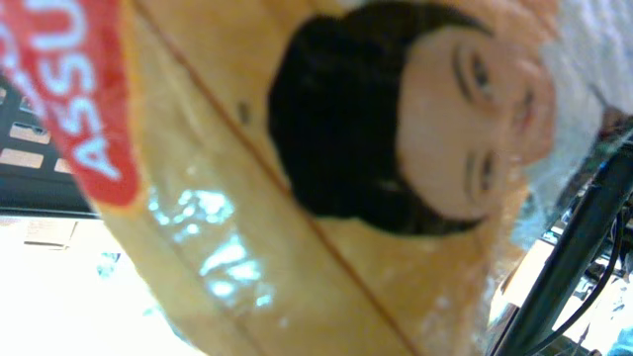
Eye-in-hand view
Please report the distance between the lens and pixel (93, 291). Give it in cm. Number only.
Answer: 81.9
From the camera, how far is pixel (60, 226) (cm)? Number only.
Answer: 74.5
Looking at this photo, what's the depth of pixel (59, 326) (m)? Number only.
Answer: 0.783
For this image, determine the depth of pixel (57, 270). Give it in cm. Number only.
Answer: 76.1
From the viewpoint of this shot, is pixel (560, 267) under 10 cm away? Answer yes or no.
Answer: no
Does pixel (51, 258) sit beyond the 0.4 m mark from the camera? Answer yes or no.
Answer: yes
